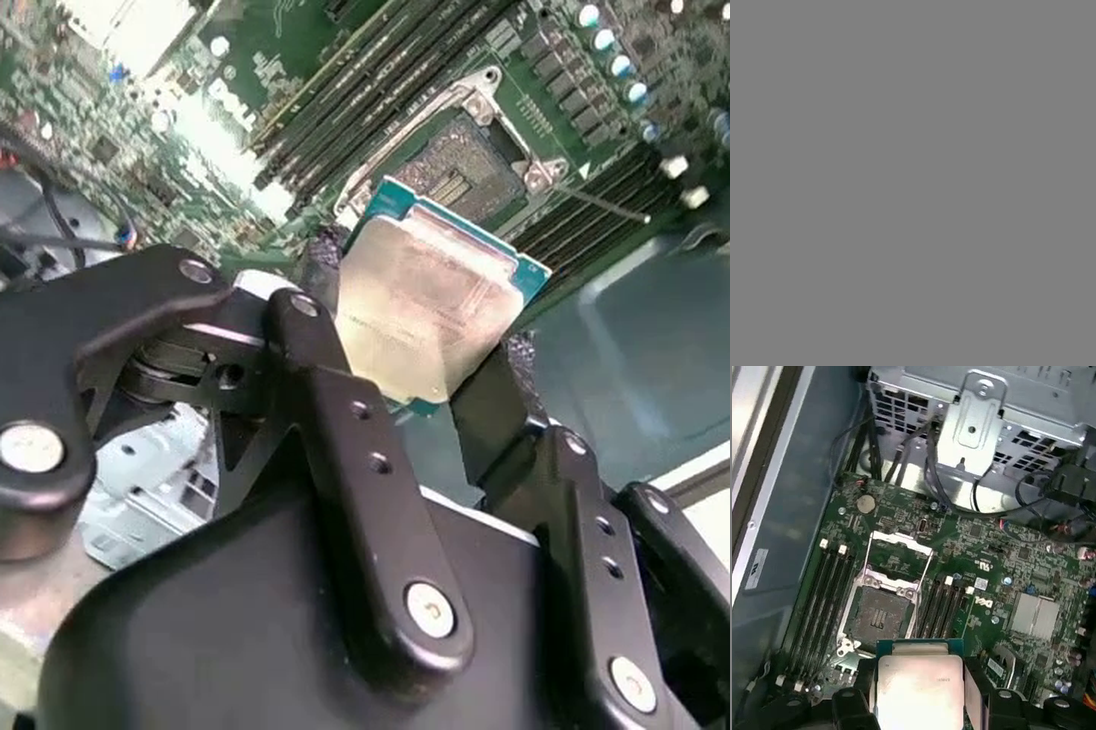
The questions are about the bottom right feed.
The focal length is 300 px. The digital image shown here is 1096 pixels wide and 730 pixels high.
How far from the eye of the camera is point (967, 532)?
33.3 centimetres

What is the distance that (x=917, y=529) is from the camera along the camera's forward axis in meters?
0.329

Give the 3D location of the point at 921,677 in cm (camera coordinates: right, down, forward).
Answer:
(0.3, 6.4, 14.6)

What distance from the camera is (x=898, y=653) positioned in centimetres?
14.9

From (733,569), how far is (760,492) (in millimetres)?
48

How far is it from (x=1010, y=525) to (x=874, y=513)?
0.151m

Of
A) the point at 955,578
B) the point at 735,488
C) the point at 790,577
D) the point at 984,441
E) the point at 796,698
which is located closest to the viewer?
the point at 796,698

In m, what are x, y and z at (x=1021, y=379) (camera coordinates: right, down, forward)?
(0.092, -0.143, 0.260)

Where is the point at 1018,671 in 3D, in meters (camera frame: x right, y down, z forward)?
(0.089, 0.106, 0.259)

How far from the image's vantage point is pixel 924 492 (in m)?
0.346

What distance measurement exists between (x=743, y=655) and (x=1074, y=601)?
0.331 m

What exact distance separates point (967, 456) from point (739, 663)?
251 millimetres

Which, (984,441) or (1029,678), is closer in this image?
(984,441)

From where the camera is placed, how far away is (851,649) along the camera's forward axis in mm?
314

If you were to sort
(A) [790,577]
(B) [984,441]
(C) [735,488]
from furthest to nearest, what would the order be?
(C) [735,488] > (A) [790,577] > (B) [984,441]

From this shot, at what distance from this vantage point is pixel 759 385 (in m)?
0.349

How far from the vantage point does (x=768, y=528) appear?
0.211 metres

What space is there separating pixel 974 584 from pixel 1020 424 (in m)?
0.163

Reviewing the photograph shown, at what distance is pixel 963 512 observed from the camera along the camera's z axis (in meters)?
0.322

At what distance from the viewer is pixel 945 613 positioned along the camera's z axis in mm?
320

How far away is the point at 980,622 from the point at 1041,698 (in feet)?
0.340

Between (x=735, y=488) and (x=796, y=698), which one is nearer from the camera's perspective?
(x=796, y=698)

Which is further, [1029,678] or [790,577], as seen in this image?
[1029,678]
